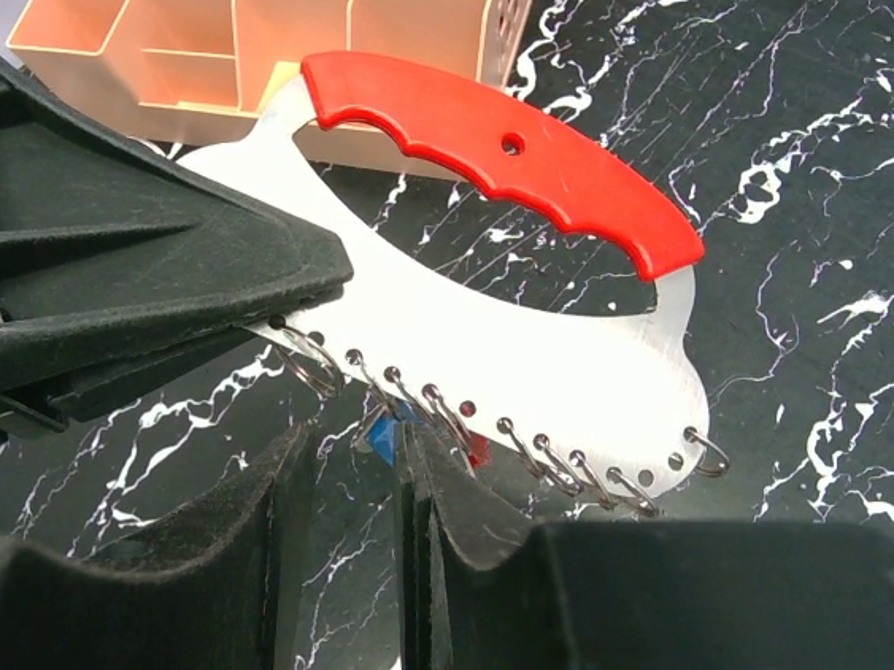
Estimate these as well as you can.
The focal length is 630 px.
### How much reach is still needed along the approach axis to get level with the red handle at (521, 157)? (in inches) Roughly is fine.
2in

